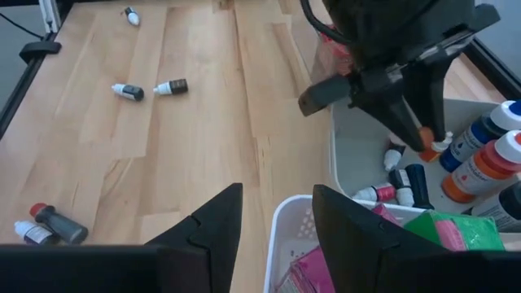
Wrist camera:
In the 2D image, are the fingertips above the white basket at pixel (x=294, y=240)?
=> Yes.
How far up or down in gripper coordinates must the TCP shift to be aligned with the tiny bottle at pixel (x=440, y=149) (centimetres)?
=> The TCP, moving up or down in gripper coordinates to center on the tiny bottle at pixel (x=440, y=149), needs to go 5 centimetres down.
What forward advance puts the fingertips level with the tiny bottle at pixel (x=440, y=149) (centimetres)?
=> It's 19 centimetres.
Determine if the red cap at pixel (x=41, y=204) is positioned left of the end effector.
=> yes
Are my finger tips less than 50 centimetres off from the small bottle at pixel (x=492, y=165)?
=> yes
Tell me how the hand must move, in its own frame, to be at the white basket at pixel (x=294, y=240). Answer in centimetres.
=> The gripper should go 2 centimetres right, 12 centimetres down and 12 centimetres forward.
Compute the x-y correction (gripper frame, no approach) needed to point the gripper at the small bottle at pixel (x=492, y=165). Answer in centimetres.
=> To line the gripper up with the small bottle at pixel (x=492, y=165) in its own frame, it should move 21 centimetres right and 4 centimetres down.
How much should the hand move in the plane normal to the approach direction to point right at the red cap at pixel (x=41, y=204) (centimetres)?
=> The alignment correction needed for the red cap at pixel (x=41, y=204) in the gripper's own frame is 25 centimetres left and 10 centimetres down.
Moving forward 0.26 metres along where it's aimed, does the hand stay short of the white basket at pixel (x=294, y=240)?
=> no
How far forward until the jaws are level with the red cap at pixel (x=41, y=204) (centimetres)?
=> I'd say 15 centimetres.
